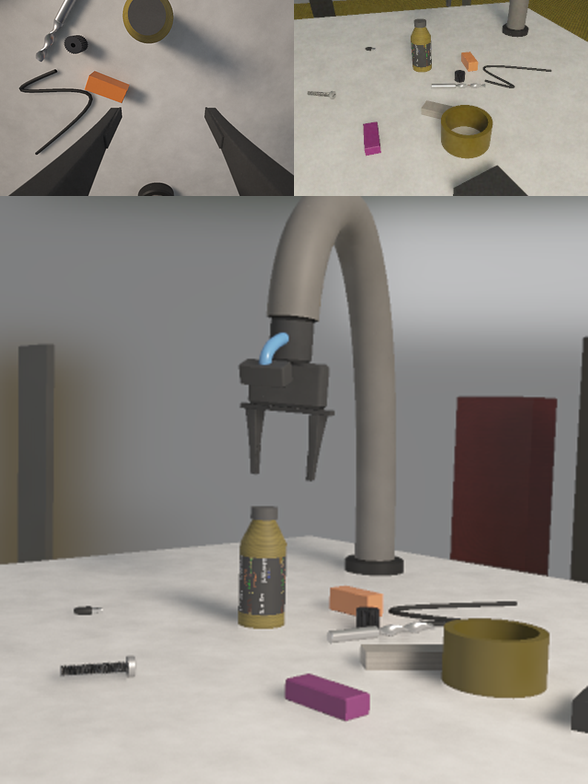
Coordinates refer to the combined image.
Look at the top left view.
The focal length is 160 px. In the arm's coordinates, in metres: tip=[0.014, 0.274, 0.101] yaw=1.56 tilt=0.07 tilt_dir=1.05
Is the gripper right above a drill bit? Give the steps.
Drill bit: pixel (59, 19)
Where the gripper would land: (157, 63)
Gap right in the image ≈ -0.142 m
Gap up in the image ≈ 0.070 m
Image right, in the arm's axes = (cos(yaw), sin(yaw)) = (cos(1.56), sin(1.56)) = (0.011, 1.000)
Image up, in the arm's axes = (-sin(yaw), cos(yaw)) = (-1.000, 0.011)
Move = gap right × image right + gap up × image up = -0.142 × (0.011, 1.000) + 0.070 × (-1.000, 0.011) = (-0.072, -0.141) m
Goal = tip + move = (0.014, 0.274) + (-0.072, -0.141) = (-0.058, 0.133) m
Length of the move = √((-0.072)² + (-0.141)²) = 0.158 m
Lined up (within 0.02 m)? 0.158 ≥ 0.02, so no
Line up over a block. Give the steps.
Block: pixel (106, 86)
Where the gripper would land: (157, 63)
Gap right in the image ≈ -0.084 m
Gap up in the image ≈ -0.031 m
Image right, in the arm's axes = (cos(yaw), sin(yaw)) = (cos(1.56), sin(1.56)) = (0.011, 1.000)
Image up, in the arm's axes = (-sin(yaw), cos(yaw)) = (-1.000, 0.011)
Move = gap right × image right + gap up × image up = -0.084 × (0.011, 1.000) + (-0.031) × (-1.000, 0.011) = (0.030, -0.084) m
Goal = tip + move = (0.014, 0.274) + (0.030, -0.084) = (0.044, 0.190) m
Length of the move = √(0.030² + (-0.084)²) = 0.089 m
Lined up before moving (within 0.02 m)? 0.089 ≥ 0.02, so no
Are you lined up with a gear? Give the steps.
Gear: pixel (78, 42)
Where the gripper would land: (157, 63)
Gap right in the image ≈ -0.116 m
Gap up in the image ≈ 0.039 m
Image right, in the arm's axes = (cos(yaw), sin(yaw)) = (cos(1.56), sin(1.56)) = (0.011, 1.000)
Image up, in the arm's axes = (-sin(yaw), cos(yaw)) = (-1.000, 0.011)
Move = gap right × image right + gap up × image up = -0.116 × (0.011, 1.000) + 0.039 × (-1.000, 0.011) = (-0.040, -0.116) m
Goal = tip + move = (0.014, 0.274) + (-0.040, -0.116) = (-0.026, 0.158) m
Length of the move = √((-0.040)² + (-0.116)²) = 0.123 m
Lined up (within 0.02 m)? 0.123 ≥ 0.02, so no
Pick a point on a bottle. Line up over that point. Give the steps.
Bottle: pixel (148, 15)
Where the gripper would land: (157, 63)
Gap right in the image ≈ -0.011 m
Gap up in the image ≈ 0.071 m
Image right, in the arm's axes = (cos(yaw), sin(yaw)) = (cos(1.56), sin(1.56)) = (0.011, 1.000)
Image up, in the arm's axes = (-sin(yaw), cos(yaw)) = (-1.000, 0.011)
Move = gap right × image right + gap up × image up = -0.011 × (0.011, 1.000) + 0.071 × (-1.000, 0.011) = (-0.071, -0.010) m
Goal = tip + move = (0.014, 0.274) + (-0.071, -0.010) = (-0.057, 0.264) m
Length of the move = √((-0.071)² + (-0.010)²) = 0.072 m
Lined up before moving (within 0.02 m)? 0.072 ≥ 0.02, so no
